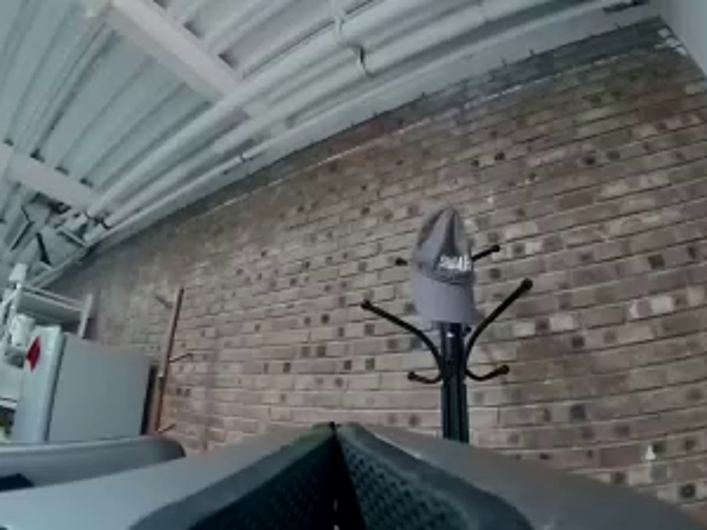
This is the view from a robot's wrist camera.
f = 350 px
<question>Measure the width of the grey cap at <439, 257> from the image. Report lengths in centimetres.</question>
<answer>Just about 11.0 cm.</answer>
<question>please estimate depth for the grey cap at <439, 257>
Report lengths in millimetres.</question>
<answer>Close to 641 mm.</answer>
